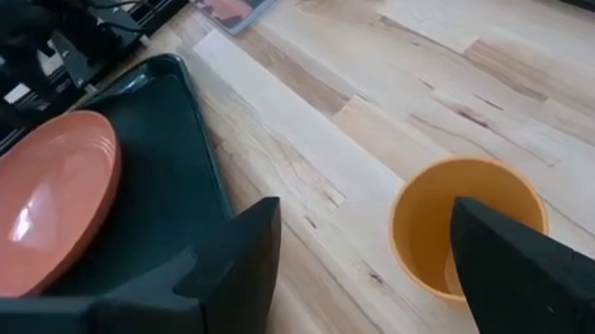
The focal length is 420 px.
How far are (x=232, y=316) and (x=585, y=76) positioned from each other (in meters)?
0.37

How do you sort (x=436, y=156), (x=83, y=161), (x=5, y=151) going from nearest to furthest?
(x=436, y=156), (x=83, y=161), (x=5, y=151)

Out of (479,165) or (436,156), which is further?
(436,156)

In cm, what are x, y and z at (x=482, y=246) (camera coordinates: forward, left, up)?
(8.3, -3.7, -1.6)

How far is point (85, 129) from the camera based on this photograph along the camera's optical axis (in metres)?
0.56

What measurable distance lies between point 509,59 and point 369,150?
15.3 centimetres

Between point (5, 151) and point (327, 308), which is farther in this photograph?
point (5, 151)

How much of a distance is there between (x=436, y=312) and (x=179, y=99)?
40.0 cm

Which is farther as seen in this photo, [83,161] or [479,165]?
[83,161]

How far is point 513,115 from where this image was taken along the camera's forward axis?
341 mm

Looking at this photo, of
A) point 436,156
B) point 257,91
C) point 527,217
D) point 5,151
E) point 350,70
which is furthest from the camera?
point 5,151

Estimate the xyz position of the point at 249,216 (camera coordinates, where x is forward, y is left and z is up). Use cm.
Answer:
(9.5, 1.0, -1.1)

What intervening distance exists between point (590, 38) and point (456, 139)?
0.483 feet

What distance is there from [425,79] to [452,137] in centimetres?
7.2

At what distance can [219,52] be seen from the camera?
1.853ft

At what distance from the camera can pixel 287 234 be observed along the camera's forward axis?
0.38 m

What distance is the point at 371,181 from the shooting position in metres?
0.37

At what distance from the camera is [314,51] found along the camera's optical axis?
1.591 feet

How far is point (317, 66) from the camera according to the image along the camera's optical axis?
472 millimetres

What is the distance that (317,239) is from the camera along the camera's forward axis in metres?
0.37

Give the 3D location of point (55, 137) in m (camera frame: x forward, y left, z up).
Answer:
(0.578, 0.318, 0.040)

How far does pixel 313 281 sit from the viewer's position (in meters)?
0.35

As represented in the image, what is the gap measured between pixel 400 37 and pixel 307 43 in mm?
114
